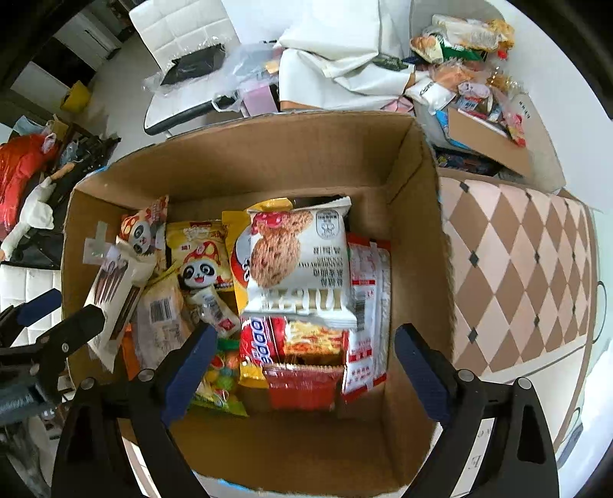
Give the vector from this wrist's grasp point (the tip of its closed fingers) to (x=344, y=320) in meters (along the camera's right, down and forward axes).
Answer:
(0.028, 0.010, 0.043)

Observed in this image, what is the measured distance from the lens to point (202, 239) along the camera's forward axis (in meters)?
0.23

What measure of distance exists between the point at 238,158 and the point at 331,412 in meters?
0.27

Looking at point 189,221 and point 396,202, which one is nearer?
point 396,202

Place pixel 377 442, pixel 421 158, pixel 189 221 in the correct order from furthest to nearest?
1. pixel 189 221
2. pixel 377 442
3. pixel 421 158

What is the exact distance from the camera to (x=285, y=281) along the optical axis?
6.92 inches

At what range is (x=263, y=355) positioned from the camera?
201mm

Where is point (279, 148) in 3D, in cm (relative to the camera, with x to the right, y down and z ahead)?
(-2.1, -8.6, 17.0)

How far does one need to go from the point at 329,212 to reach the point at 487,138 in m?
0.73

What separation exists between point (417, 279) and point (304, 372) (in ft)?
0.39

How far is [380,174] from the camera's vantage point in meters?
0.21

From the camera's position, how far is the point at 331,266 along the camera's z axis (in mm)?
176

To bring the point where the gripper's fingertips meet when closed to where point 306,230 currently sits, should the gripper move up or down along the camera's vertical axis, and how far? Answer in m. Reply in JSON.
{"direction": "up", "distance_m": 0.059}

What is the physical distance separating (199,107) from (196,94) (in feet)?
0.27

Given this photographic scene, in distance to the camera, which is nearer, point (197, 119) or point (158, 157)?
point (158, 157)

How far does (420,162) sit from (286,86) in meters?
0.63

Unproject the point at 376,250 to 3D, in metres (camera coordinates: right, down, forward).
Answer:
(0.065, -0.008, 0.214)

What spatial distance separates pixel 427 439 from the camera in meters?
0.11

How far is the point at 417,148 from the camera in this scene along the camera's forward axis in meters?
0.13

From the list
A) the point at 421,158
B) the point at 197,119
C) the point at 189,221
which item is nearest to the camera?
the point at 421,158

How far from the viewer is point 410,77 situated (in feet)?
1.77

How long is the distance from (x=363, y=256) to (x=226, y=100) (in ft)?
2.56

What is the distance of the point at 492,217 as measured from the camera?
22.6 cm

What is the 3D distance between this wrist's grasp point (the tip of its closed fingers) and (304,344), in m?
0.08

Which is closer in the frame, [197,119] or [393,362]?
[393,362]

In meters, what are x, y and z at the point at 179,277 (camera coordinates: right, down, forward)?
(-0.128, 0.019, 0.215)

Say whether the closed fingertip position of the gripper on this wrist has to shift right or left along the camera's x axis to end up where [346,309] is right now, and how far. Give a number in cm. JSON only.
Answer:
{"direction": "right", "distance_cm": 2.9}
